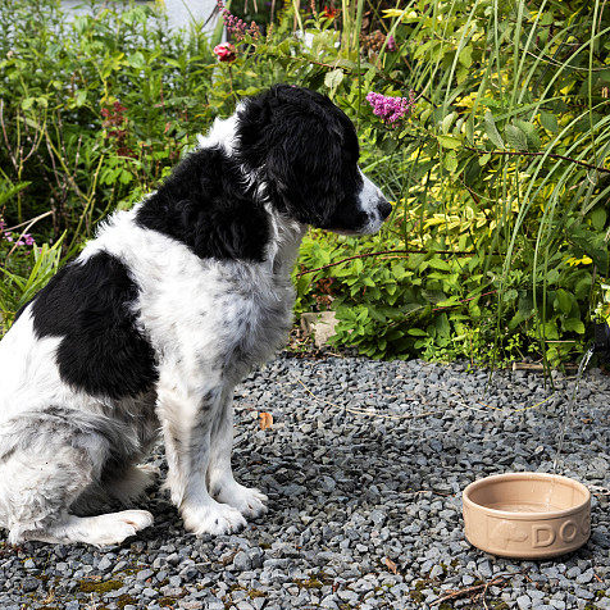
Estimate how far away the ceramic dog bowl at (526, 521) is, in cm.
219.7
